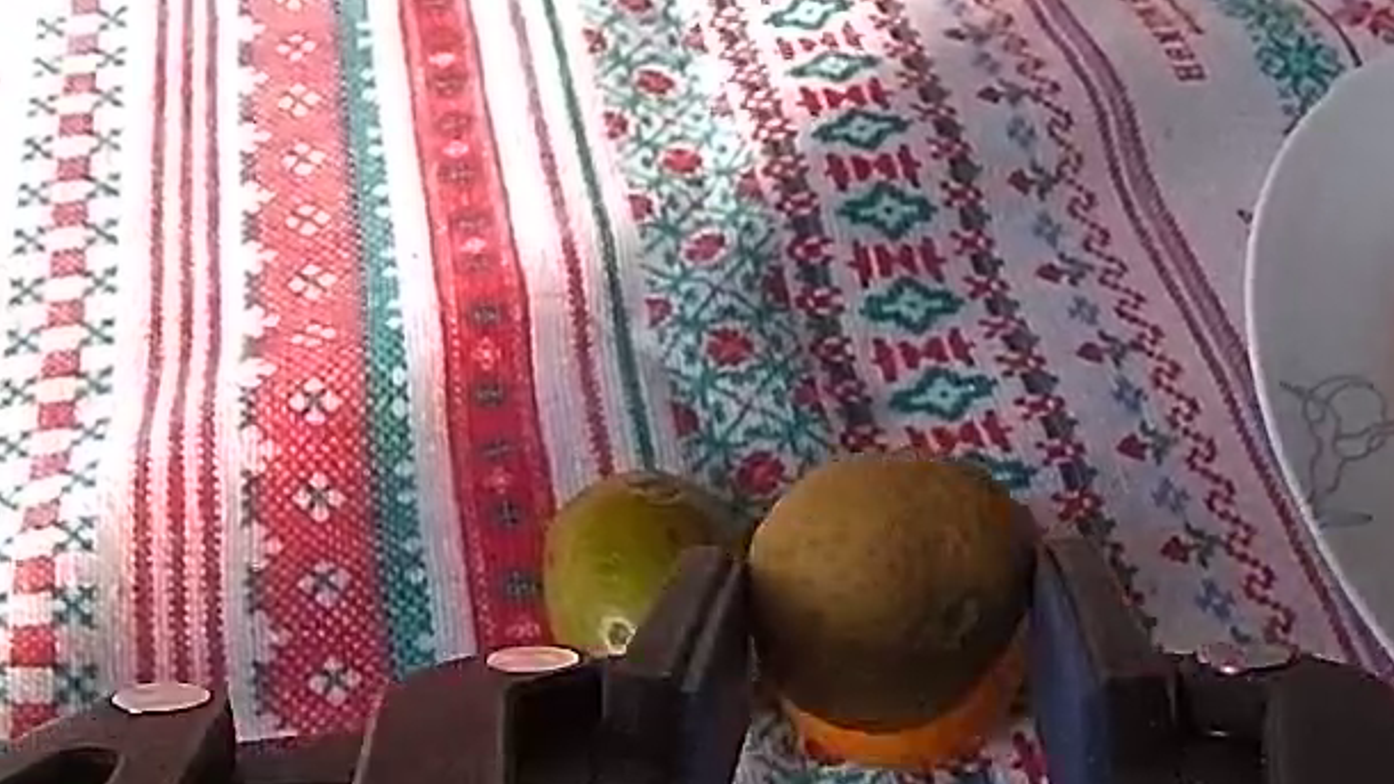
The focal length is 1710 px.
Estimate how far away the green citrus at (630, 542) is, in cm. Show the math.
True span ~ 2.7 cm
Endpoints: (546, 617), (699, 482)
Span in the image = sqrt((699 - 546)**2 + (617 - 482)**2) = 204 px
Distance from the camera = focal length * true span / span in the image = 1710 * 2.7 / 204 = 22.6 cm
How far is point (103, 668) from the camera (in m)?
0.20
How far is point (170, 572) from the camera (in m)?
0.22
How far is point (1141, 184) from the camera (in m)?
0.31
